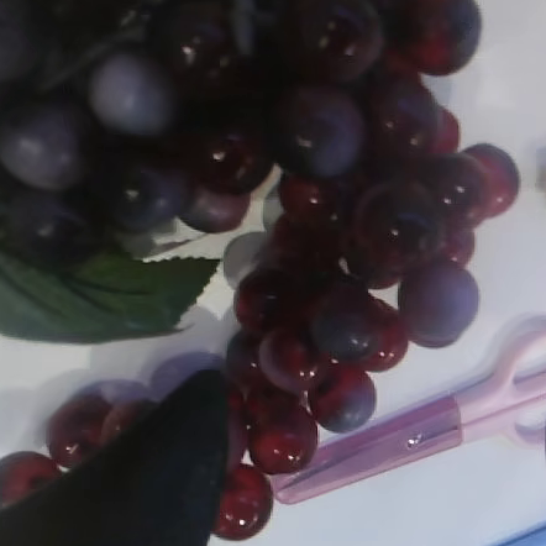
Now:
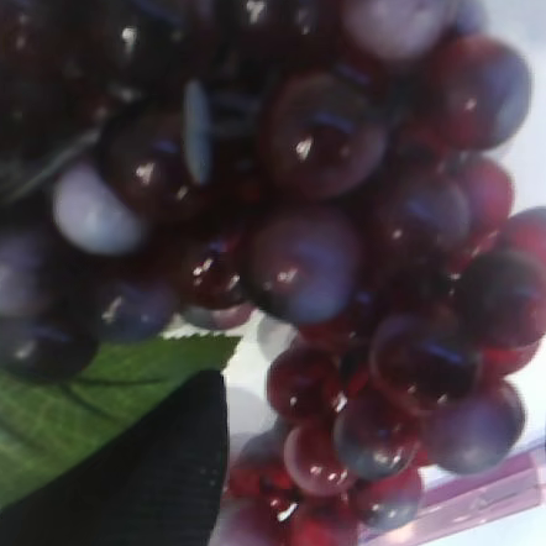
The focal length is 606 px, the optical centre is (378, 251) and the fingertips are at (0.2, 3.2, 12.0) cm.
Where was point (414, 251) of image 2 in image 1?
[401, 141]
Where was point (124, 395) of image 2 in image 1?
[116, 299]
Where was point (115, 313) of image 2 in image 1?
[139, 190]
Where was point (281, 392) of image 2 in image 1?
[248, 308]
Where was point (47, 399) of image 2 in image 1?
[52, 290]
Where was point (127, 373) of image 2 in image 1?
[117, 284]
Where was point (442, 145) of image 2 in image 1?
[412, 70]
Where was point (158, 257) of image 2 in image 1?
[178, 146]
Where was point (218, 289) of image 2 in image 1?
[228, 176]
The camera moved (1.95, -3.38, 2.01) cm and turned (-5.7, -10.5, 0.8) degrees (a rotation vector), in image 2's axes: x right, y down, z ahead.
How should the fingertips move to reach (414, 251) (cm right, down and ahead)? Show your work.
Match in image 1: (401, 141)
Lens distortion: small
With the camera's turn undone = (401, 141) rotated by (5.7, 10.5, -0.8) degrees = (514, 73)
Shift in y = 73 - 251 = -178 px
Pixels from centre = 73 - 251 = -178 px
Depth = (focal length × move down - pixels from centre × move ahead) / shift = (606 × (-3.38) - (-178) × 2.01) / (-178) = (-2048.28 - (-357.78)) / (-178) = -1690.5 / (-178) = 9.5 cm
Right of the camera = (x - centre x) × depth / focal length = (414 - 378) × 9.5 / 606 = 0.6 cm
Down from the camera = (y - centre y) × depth / focal length = (251 - 251) × 9.5 / 606 = 0.0 cm
From the fingertips = (right, down, depth) - fingertips = (0.6, 0.0, 9.5) - (0.2, 3.2, 12.0) = (0.4, -3.2, -2.5) cm
Between the fingers? no
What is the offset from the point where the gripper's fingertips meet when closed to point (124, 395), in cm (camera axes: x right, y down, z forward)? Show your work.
Match in image 1: (116, 299)
Lens distortion: small
With the camera's turn undone = (116, 299) rotated by (5.7, 10.5, -0.8) degrees = (240, 240)
Shift in y = 240 - 395 = -155 px
Pixels from centre = 240 - 251 = -11 px
Depth = (focal length × move down - pixels from centre × move ahead) / shift = (606 × (-3.38) - (-11) × 2.01) / (-155) = (-2048.28 - (-22.11)) / (-155) = -2026.17 / (-155) = 13.1 cm
Right of the camera = (x - centre x) × depth / focal length = (124 - 378) × 13.1 / 606 = -5.5 cm
Down from the camera = (y - centre y) × depth / focal length = (395 - 251) × 13.1 / 606 = 3.1 cm
From the fingertips = (right, down, depth) - fingertips = (-5.5, 3.1, 13.1) - (0.2, 3.2, 12.0) = (-5.7, -0.1, 1.1) cm
Between the fingers? no
